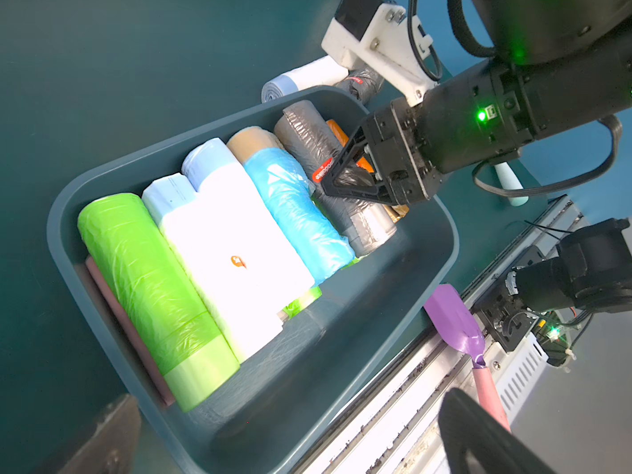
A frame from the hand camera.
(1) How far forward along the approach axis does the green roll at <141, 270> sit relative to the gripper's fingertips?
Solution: 0.103 m
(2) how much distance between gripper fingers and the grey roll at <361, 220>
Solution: 0.194 m
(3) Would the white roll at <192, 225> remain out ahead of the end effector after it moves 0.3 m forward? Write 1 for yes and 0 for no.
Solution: 0
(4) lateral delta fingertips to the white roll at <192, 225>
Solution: 0.071 m left
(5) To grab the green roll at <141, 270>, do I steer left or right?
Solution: left
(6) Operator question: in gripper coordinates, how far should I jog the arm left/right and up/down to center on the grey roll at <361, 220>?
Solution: 0.067 m right, 0.029 m down
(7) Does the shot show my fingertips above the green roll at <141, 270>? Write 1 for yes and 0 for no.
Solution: 0
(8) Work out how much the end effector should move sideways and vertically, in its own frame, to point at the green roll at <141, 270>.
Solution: 0.095 m left, 0.025 m down
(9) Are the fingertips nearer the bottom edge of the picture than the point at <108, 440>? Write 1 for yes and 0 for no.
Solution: 0
